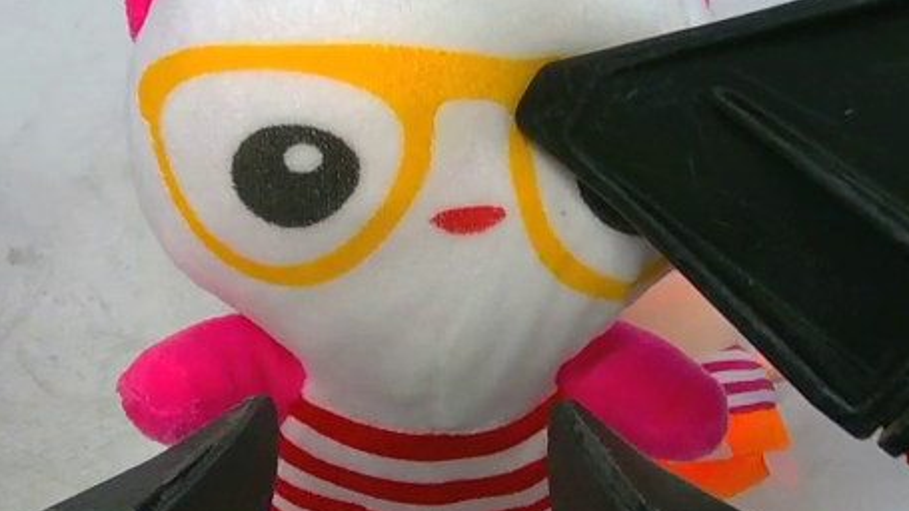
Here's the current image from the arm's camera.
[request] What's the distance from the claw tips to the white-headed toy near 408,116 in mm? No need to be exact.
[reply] Approximately 55mm.
